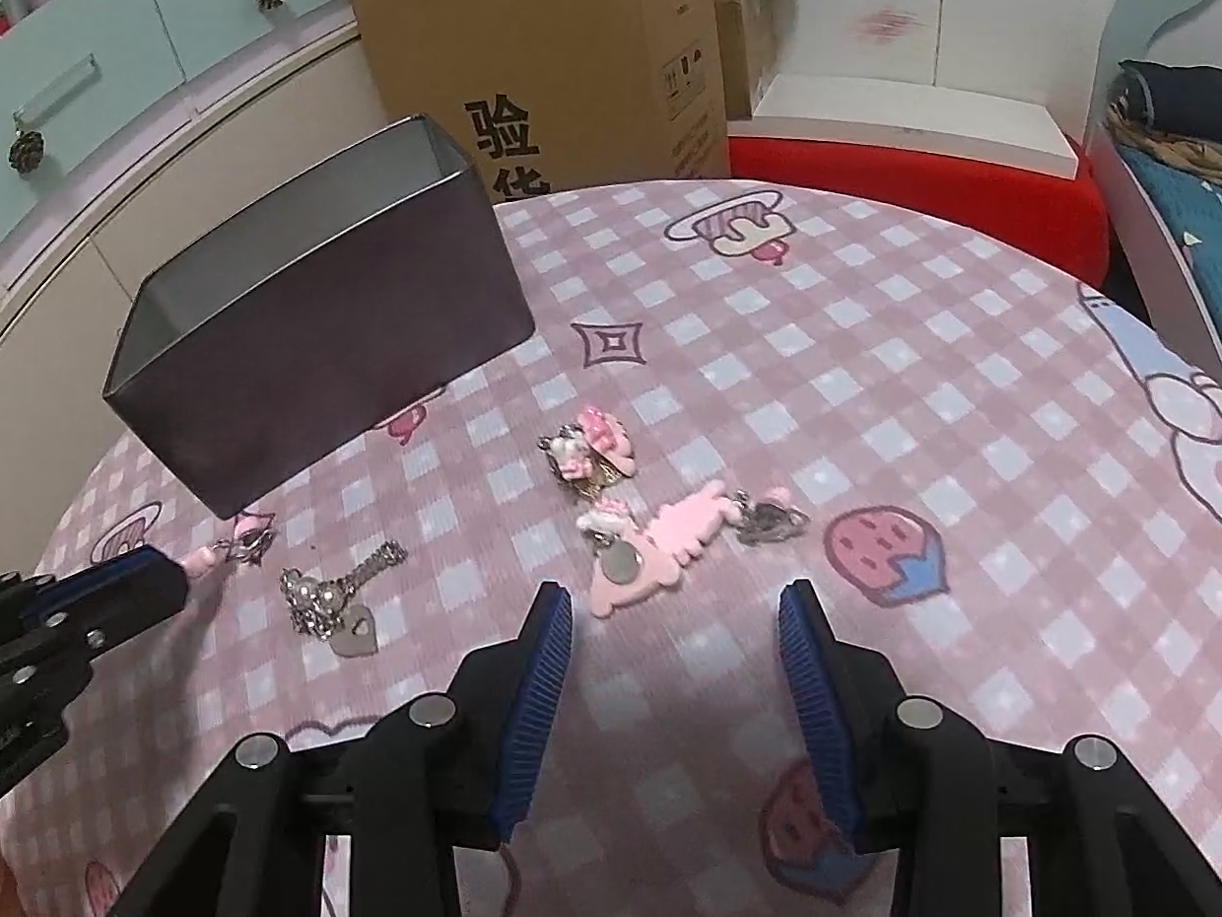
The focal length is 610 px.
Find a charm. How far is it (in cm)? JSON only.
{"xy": [771, 521], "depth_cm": 15.2}
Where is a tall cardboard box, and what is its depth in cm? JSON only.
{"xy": [563, 48], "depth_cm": 63.4}
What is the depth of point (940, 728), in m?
0.07
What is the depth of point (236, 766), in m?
0.06
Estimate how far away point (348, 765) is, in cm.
6.5
